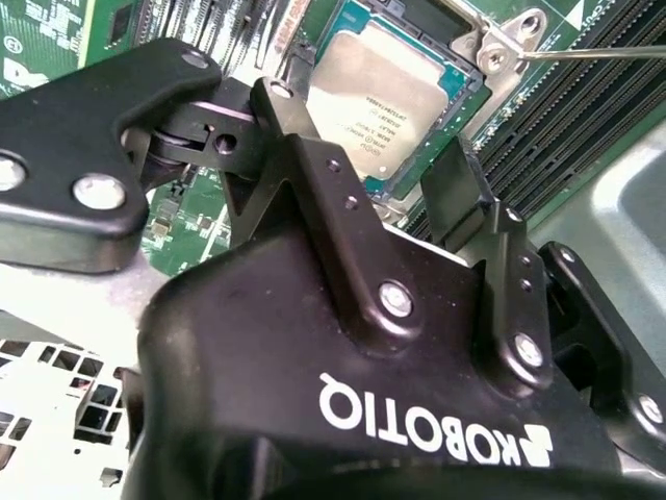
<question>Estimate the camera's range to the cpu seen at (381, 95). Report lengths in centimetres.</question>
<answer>About 13.3 cm.</answer>
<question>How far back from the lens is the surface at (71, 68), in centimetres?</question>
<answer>About 13.7 cm.</answer>
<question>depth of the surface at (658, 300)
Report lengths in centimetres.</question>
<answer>About 12.5 cm.</answer>
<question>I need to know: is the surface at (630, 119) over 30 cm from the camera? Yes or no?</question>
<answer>No.</answer>
